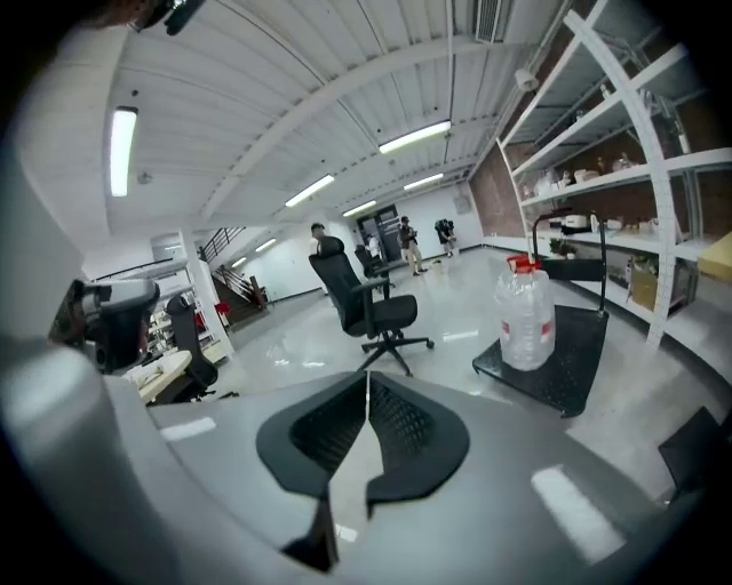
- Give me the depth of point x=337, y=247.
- 1374 millimetres
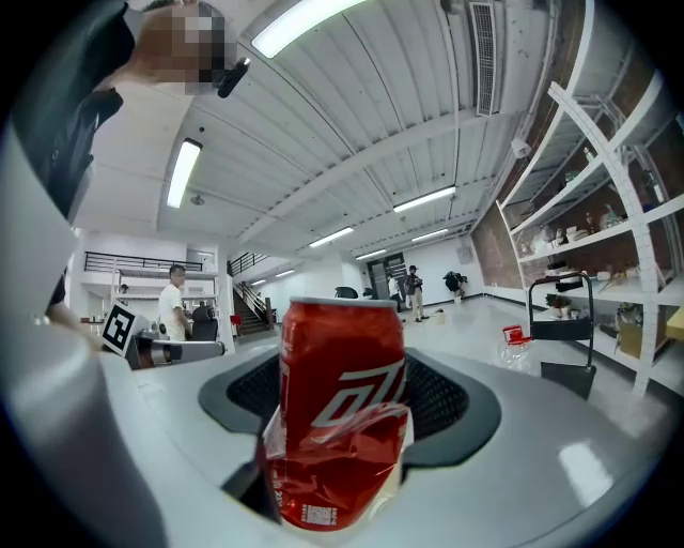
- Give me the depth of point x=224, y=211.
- 2436 millimetres
